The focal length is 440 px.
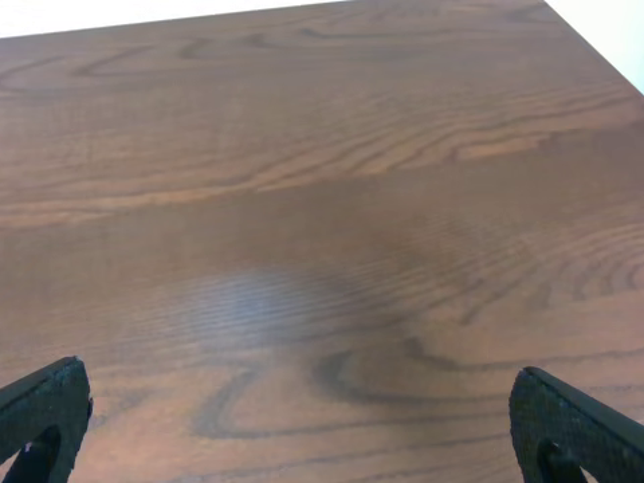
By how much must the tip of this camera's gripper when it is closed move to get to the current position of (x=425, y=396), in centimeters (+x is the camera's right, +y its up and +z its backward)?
(8.4, -8.3, -24.1)

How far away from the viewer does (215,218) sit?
1.370ft

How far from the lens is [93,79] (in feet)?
1.731

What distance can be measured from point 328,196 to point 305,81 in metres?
0.187

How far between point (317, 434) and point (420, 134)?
13.25 inches

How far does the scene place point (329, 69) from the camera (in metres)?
0.557

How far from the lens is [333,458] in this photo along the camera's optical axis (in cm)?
30.7

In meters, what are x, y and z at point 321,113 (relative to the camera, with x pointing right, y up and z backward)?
(-0.001, 0.150, -0.510)

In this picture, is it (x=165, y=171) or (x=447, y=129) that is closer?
(x=165, y=171)

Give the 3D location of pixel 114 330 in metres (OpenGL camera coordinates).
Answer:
(-0.171, -0.074, -0.349)

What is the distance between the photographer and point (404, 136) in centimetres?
49.4

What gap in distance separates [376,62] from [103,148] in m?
0.353

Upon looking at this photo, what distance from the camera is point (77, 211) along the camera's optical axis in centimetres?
41.4

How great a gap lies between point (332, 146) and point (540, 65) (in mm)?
319

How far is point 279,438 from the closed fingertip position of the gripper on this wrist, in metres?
0.244

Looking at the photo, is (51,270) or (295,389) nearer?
(295,389)

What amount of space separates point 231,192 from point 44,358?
21.9 centimetres

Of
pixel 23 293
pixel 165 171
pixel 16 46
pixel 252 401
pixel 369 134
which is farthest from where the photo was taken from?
pixel 16 46

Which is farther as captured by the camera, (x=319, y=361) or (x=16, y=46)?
(x=16, y=46)

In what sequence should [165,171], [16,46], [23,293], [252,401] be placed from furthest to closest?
1. [16,46]
2. [165,171]
3. [23,293]
4. [252,401]

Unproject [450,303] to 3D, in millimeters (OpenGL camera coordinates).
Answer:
(109, -53, -381)

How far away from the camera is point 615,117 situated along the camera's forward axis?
0.529 meters

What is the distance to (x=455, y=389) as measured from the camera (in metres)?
0.340

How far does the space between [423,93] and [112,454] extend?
19.36 inches

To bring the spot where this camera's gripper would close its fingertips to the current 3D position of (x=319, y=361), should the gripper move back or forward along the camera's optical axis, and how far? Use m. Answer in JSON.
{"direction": "forward", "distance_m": 0.251}

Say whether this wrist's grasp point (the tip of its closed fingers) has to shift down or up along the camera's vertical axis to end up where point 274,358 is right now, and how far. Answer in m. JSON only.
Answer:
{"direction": "down", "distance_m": 0.059}

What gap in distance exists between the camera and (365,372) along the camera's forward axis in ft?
1.125
